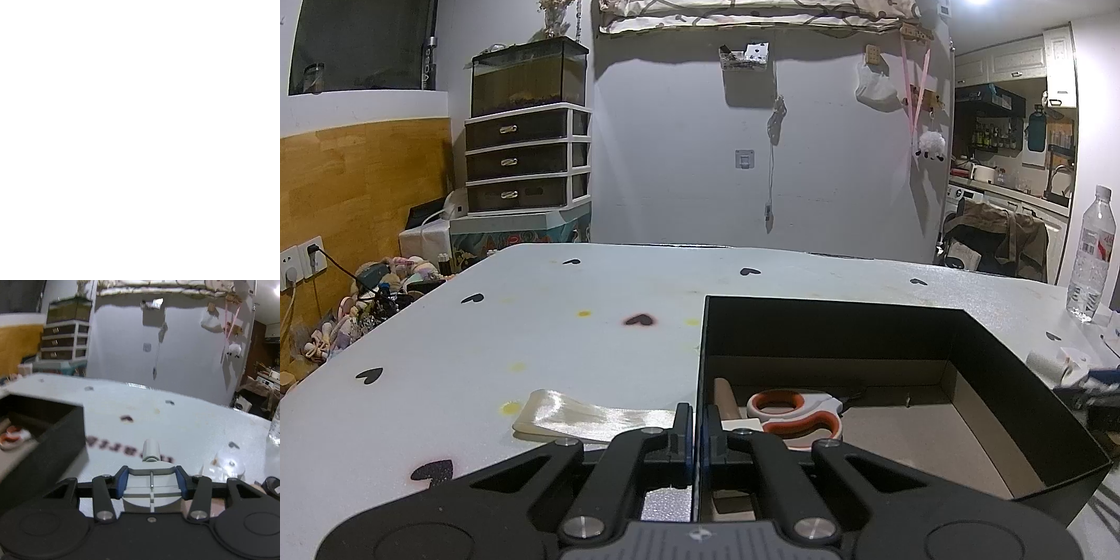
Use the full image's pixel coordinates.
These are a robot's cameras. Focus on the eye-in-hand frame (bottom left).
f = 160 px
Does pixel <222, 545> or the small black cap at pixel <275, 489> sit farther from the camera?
the small black cap at pixel <275, 489>
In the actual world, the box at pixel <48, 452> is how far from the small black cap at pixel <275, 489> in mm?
305 millimeters
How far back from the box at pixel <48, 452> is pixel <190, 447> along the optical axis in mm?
124 millimeters
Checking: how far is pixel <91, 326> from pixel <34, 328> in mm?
580 millimeters
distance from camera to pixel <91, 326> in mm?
1049 millimeters
